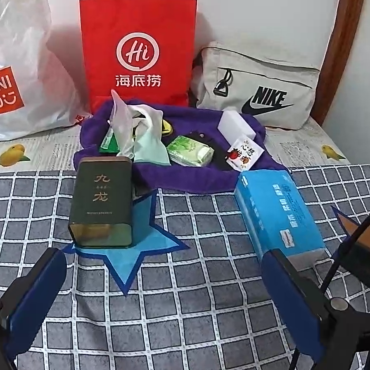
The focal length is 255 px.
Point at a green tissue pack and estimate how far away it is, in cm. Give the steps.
Position in the image: (190, 151)
Endpoints: (168, 145), (211, 161)
Apparent size = sqrt((211 - 168)^2 + (161 - 145)^2) = 46 px
True size ≈ 8.2 cm
Depth = focal length * true size / apparent size = 255 * 8.2 / 46 = 45.5 cm
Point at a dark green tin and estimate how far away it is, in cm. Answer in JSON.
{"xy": [101, 208], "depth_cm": 30.8}
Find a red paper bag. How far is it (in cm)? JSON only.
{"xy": [137, 53], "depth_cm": 46.5}
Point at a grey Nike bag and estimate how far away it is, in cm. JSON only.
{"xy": [259, 90], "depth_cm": 52.7}
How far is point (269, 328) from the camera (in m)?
0.26
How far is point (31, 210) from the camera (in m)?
0.36
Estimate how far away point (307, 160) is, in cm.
51.2
